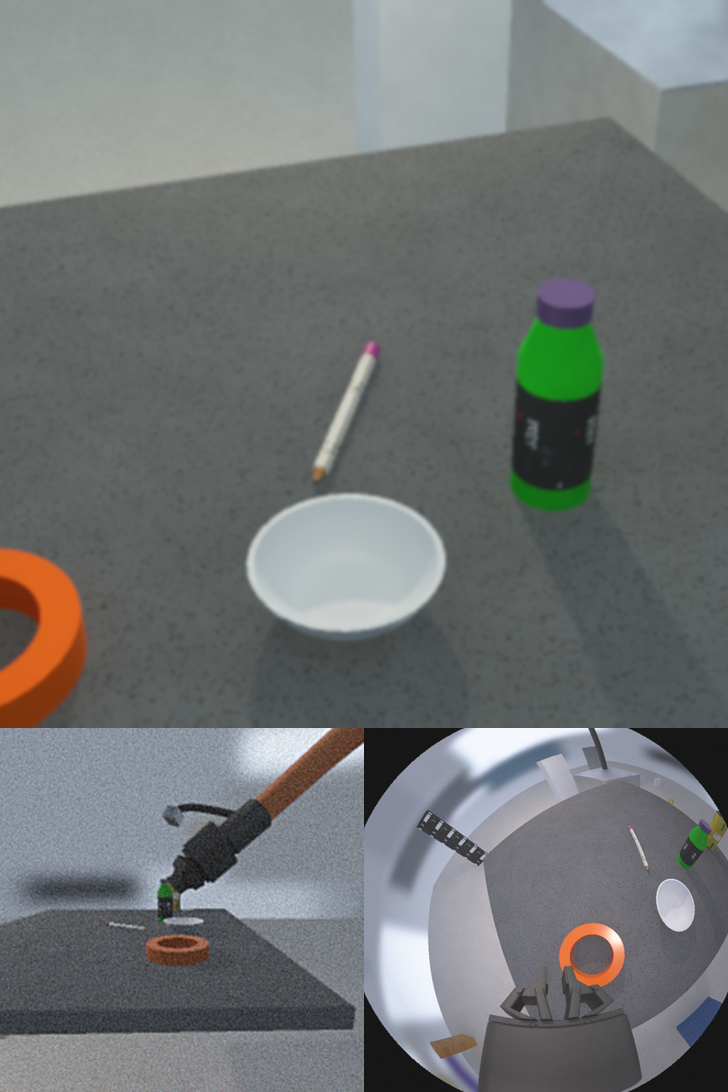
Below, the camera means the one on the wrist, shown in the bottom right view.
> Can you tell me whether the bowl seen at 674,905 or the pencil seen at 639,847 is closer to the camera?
the bowl
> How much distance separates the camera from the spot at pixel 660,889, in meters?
0.161 m
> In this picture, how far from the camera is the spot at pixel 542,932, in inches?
10.3 in
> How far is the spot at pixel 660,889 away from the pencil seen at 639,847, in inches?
4.5 in
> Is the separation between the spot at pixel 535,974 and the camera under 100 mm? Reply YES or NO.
NO
